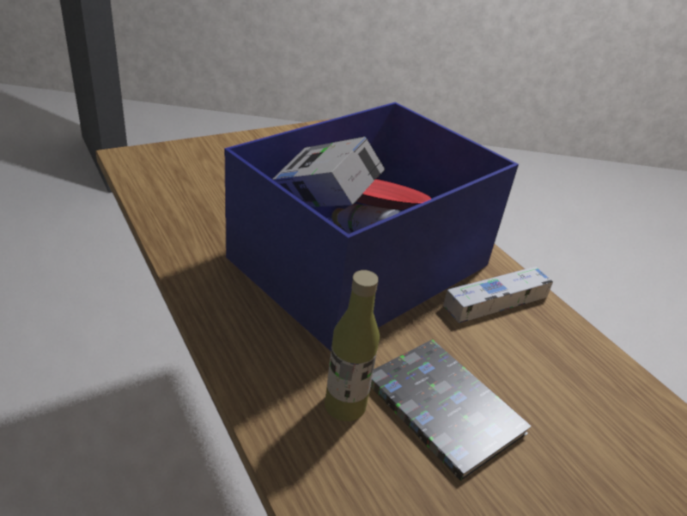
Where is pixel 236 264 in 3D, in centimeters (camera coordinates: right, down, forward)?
(-19.2, 1.2, 109.3)

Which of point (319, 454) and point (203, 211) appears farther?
point (203, 211)

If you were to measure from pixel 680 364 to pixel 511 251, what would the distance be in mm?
847

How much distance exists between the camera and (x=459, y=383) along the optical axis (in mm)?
902

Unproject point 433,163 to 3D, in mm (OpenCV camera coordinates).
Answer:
(175, -184, 1191)

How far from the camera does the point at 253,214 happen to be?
0.987 metres

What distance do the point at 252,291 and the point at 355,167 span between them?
29.5cm

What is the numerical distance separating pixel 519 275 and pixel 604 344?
181mm

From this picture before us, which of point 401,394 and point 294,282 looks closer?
point 401,394

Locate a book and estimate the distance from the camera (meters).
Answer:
(447, 408), 0.863 meters

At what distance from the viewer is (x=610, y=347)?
40.47 inches

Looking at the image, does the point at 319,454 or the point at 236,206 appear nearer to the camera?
the point at 319,454

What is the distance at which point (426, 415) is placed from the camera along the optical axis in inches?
33.39

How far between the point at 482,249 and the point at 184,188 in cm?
62.9

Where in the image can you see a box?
(331, 173)

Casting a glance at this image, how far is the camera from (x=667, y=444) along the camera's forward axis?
2.866ft

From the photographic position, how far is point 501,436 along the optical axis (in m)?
0.833

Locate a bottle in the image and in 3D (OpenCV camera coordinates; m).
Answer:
[354,352], at (0.013, 0.118, 0.767)

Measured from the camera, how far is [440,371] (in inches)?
36.14

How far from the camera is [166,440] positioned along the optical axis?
1.852 metres
